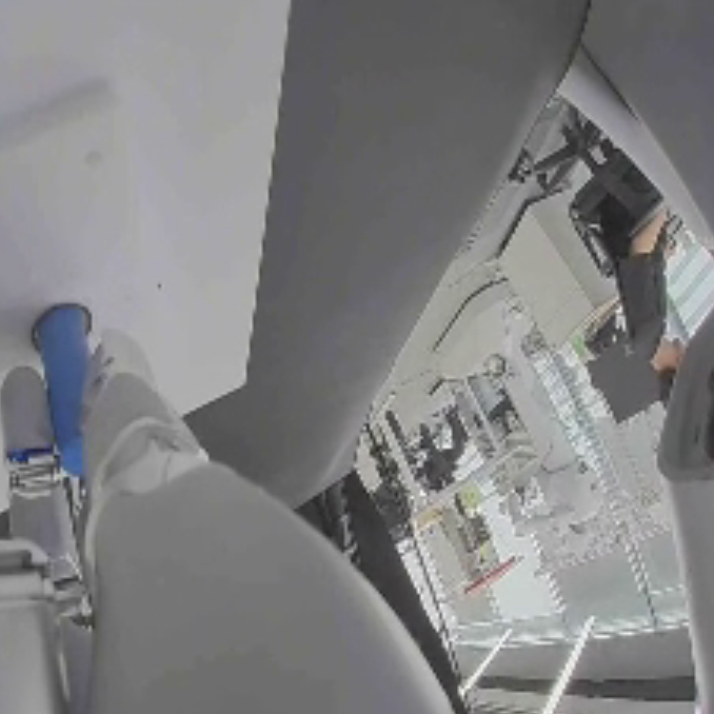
Find the depth of the blue peg at (58,377). (Unit: cm)
10.5 centimetres
Find the depth of the spot at (58,58). (Unit: cm)
7.6 centimetres
Find the depth of the spot at (200,412). (Unit: cm)
24.7 centimetres
Find the depth of the spot at (358,99). (Unit: cm)
15.7 centimetres
Find the depth of the spot at (175,317). (Unit: cm)
16.8 centimetres
Find the depth of the spot at (497,317). (Unit: cm)
343.1 centimetres
